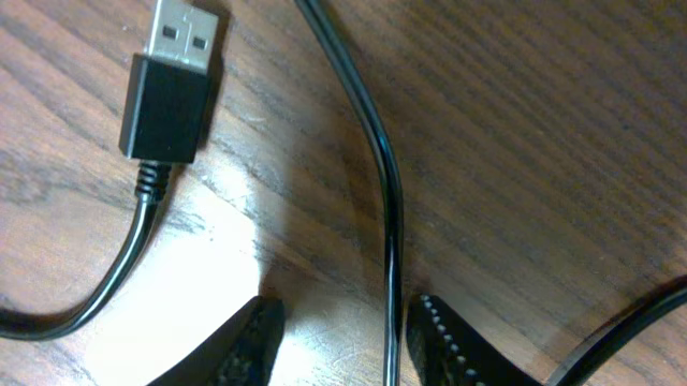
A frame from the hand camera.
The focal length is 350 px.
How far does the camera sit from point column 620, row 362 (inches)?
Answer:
I'd say 3.9 inches.
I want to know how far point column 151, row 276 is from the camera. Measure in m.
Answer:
Its depth is about 0.092 metres.
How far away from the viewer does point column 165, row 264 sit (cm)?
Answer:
Somewhere near 9.1 centimetres.
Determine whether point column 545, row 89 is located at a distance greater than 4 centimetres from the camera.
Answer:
Yep.
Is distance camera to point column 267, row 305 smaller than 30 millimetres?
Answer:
Nope.
